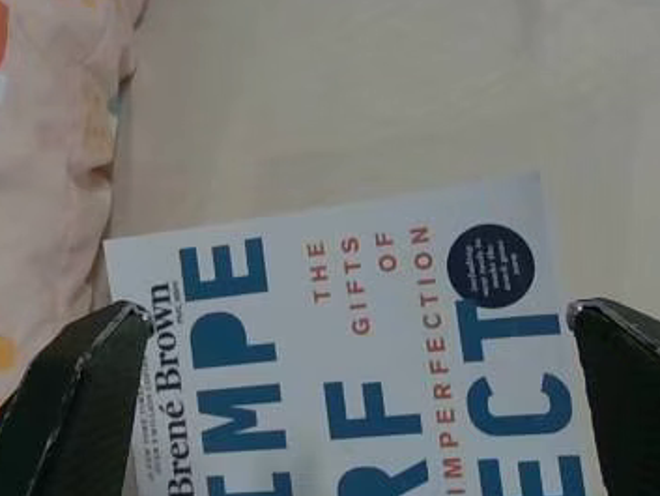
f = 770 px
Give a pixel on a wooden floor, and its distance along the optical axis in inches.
not visible
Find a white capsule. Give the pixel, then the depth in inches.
white capsule not visible
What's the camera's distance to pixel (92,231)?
15.6 inches
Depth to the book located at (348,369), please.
13.2 inches
